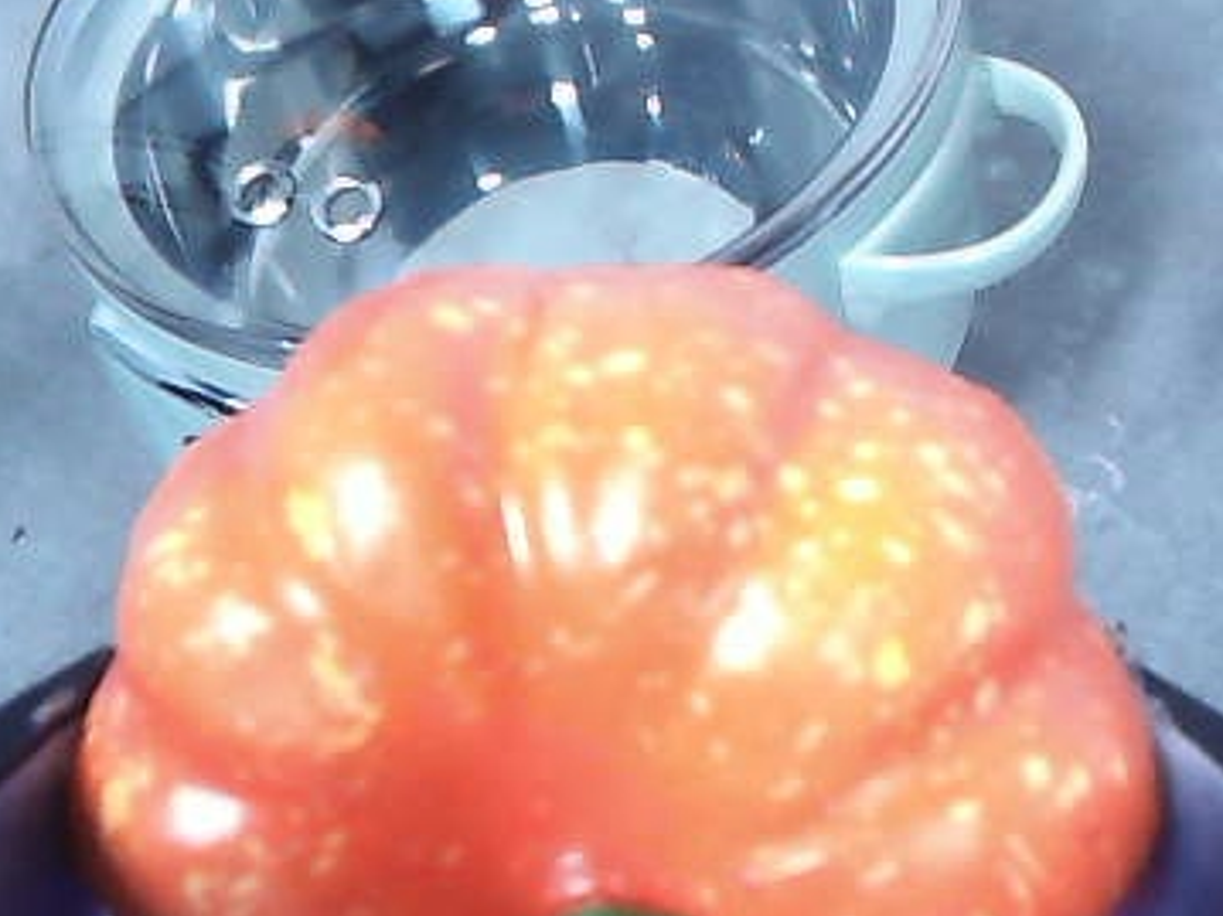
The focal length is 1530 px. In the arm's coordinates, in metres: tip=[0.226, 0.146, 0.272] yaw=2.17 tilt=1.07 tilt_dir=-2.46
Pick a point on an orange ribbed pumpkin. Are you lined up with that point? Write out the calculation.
Orange ribbed pumpkin: pixel (618, 709)
Going straight down, the gripper lands at: (608, 690)
Offset right in the picture ≈ 0.005 m
Offset up in the picture ≈ -0.023 m
Picture right, in the arm's axes = (cos(yaw), sin(yaw)) = (cos(2.17), sin(2.17)) = (-0.564, 0.826)
Picture up, in the arm's axes = (-sin(yaw), cos(yaw)) = (-0.826, -0.564)
Move = offset right × picture right + offset up × picture up = 0.005 × (-0.564, 0.826) + (-0.023) × (-0.826, -0.564) = (0.016, 0.017) m
Goal = tip + move = (0.226, 0.146) + (0.016, 0.017) = (0.242, 0.163) m
Distance to move = √(0.016² + 0.017²) = 0.023 m
Lined up (within 0.02 m)? 0.023 ≥ 0.02, so no
